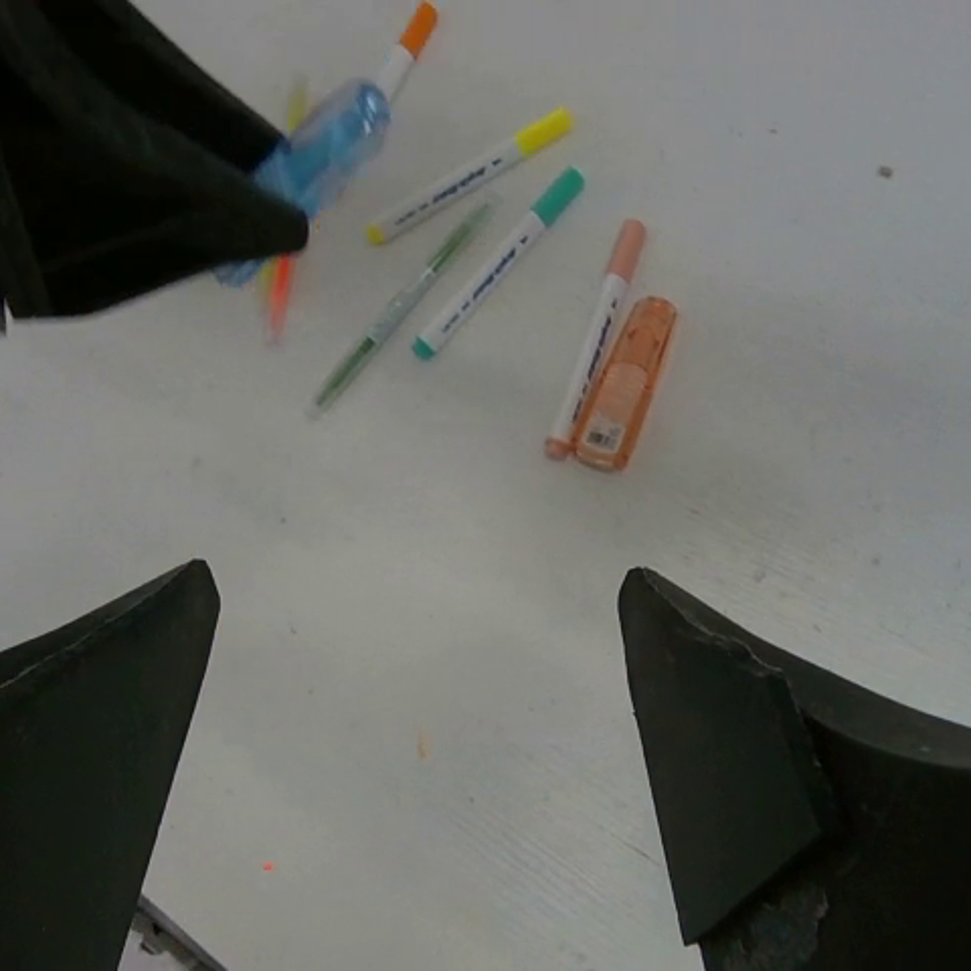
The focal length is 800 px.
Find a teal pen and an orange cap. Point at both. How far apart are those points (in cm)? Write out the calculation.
Teal pen: at (401, 304), depth ≈ 41.8 cm
Orange cap: at (632, 237), depth ≈ 38.7 cm
Gap across the image ≈ 11.8 cm
Depth gap = 41.8 - 38.7 = 3.1 cm
Total distance = sqrt(gap across the image^2 + depth gap^2) = sqrt(11.8^2 + 3.1^2) = 12.2 cm
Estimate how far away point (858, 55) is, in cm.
37.9
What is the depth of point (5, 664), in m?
0.095
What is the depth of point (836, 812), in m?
0.069
